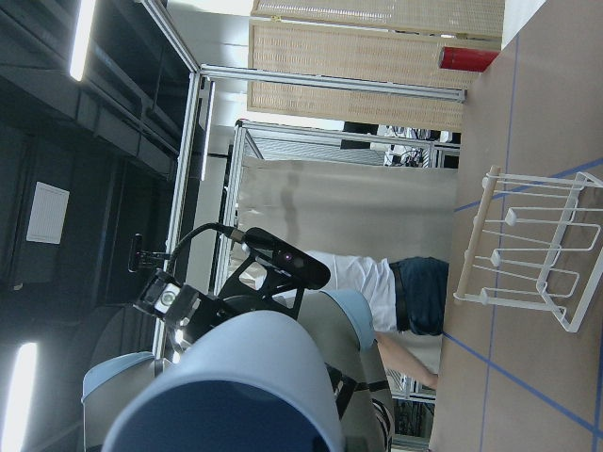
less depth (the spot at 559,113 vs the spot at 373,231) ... the spot at 559,113
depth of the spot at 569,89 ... 0.8 metres
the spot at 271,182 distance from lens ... 2.2 metres
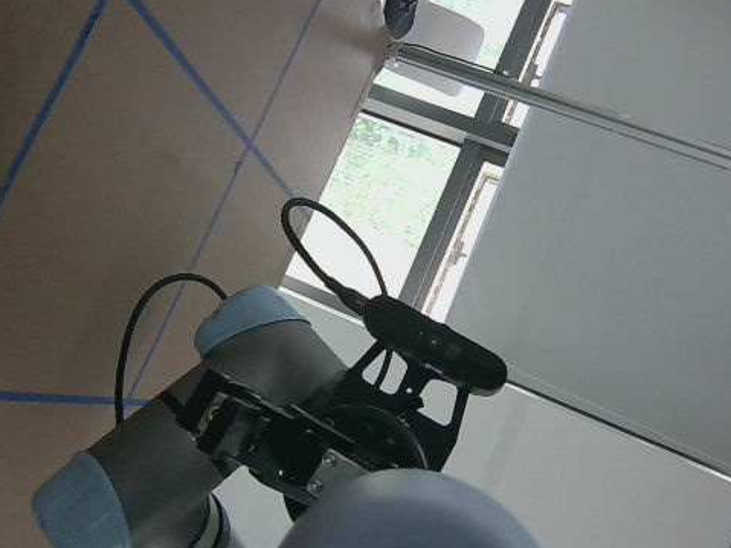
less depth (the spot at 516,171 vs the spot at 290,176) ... the spot at 290,176
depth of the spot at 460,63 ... 1.4 metres
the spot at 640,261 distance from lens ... 2.5 metres
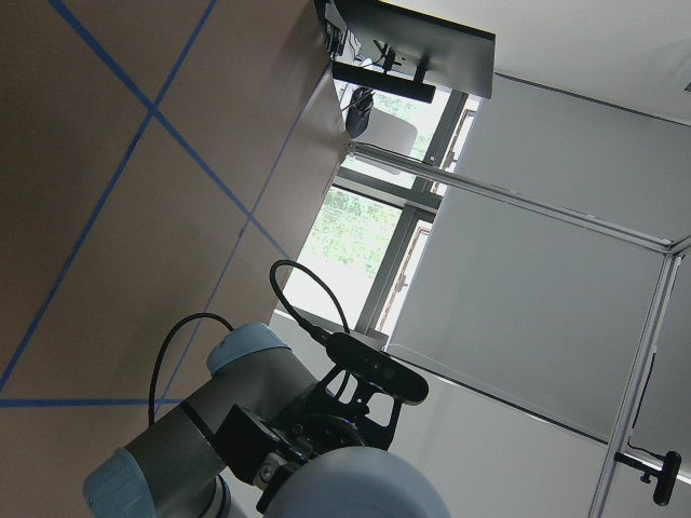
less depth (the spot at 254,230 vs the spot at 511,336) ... the spot at 254,230
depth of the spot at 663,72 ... 2.4 metres
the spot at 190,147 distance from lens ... 0.7 metres
